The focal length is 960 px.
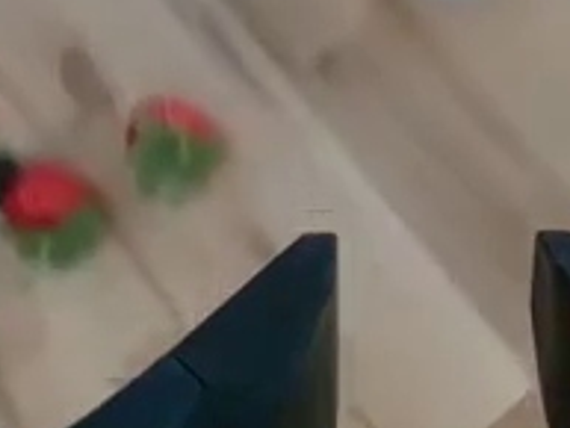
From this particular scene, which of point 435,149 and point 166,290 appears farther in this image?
point 166,290

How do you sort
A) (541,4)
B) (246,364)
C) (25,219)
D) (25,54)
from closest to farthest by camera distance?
(246,364) → (541,4) → (25,219) → (25,54)

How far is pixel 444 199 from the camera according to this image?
0.353 m

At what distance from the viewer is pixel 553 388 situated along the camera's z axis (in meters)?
0.096

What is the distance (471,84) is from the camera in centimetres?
35.0

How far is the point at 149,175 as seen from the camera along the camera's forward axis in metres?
0.361

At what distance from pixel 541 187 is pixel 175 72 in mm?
151

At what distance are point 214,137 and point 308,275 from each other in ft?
0.952

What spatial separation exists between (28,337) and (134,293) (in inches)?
1.96

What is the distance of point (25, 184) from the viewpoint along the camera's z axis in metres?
0.378

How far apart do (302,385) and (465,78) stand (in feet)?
0.948

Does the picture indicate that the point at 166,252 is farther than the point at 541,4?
Yes

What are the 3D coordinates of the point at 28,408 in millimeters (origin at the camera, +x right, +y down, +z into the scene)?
(-102, 77, 402)

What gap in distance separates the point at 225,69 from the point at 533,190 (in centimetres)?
12.8

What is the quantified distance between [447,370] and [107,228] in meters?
0.145

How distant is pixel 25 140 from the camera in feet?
1.327

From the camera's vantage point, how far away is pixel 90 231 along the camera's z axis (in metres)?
0.389

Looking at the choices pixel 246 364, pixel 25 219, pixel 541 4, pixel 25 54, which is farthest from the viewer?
pixel 25 54

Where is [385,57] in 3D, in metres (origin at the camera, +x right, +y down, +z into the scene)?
(0.039, -0.060, 0.360)

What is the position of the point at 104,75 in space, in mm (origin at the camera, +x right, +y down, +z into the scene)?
(-73, -57, 394)

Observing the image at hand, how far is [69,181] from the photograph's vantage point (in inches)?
15.09

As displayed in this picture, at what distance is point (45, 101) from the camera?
402mm
